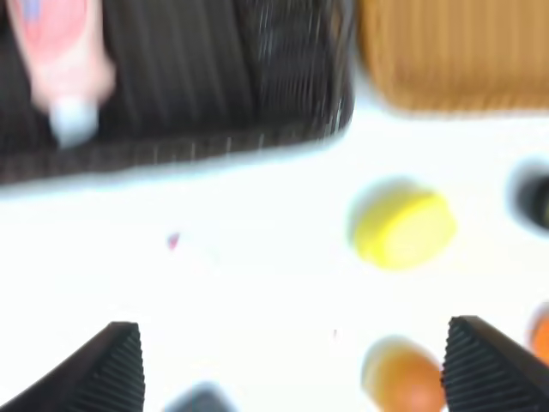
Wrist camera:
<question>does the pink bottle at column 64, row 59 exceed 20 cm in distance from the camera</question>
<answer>yes</answer>
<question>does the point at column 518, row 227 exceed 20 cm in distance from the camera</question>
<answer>yes</answer>
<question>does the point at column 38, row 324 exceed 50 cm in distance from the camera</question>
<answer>no</answer>
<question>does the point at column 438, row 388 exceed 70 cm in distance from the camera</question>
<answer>no</answer>
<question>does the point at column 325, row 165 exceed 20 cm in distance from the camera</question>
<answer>yes</answer>
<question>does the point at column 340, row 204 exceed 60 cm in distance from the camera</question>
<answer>no</answer>
